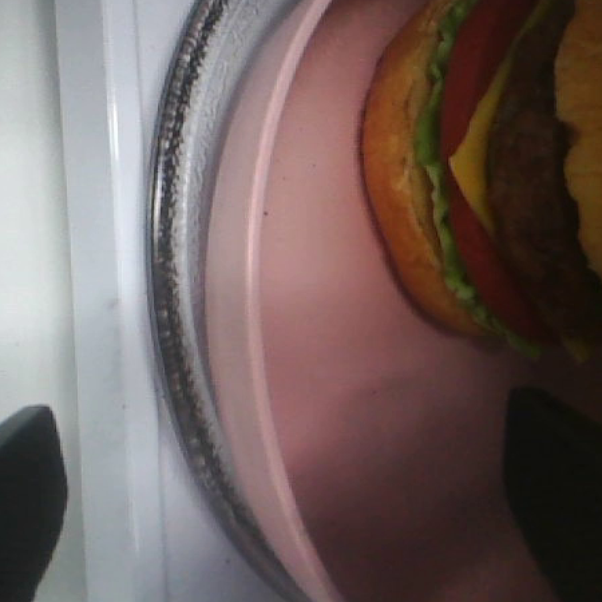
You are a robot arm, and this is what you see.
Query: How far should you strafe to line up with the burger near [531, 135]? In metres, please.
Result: 0.058 metres to the right
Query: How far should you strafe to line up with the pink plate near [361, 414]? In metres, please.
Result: 0.022 metres to the right
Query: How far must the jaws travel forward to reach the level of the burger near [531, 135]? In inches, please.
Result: 2.6 inches
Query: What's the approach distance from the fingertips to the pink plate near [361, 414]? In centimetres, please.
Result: 7.3 centimetres
